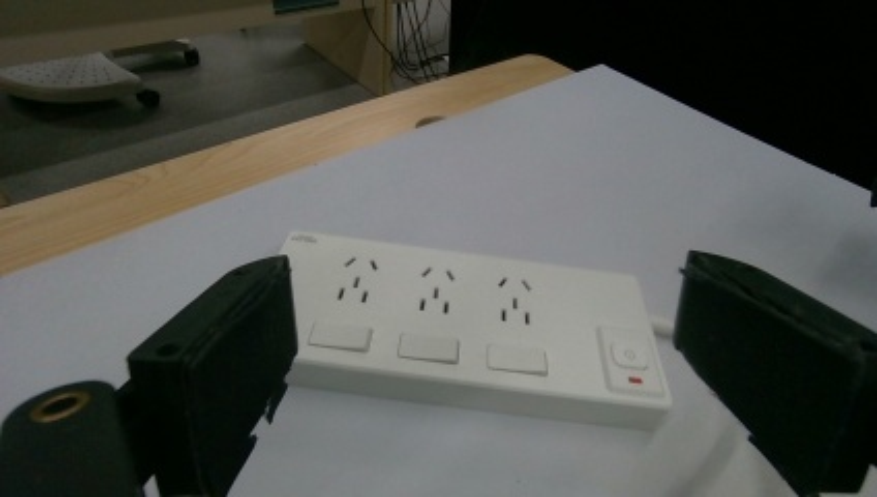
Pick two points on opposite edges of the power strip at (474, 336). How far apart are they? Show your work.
Physical span ≈ 8.6 cm
Opposite edges: (466, 406), (485, 258)
Span in pixels = sqrt((485 - 466)^2 + (406 - 258)^2) = 149 px
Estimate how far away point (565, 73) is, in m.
0.572
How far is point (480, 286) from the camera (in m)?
0.254
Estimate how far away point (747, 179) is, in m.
0.406
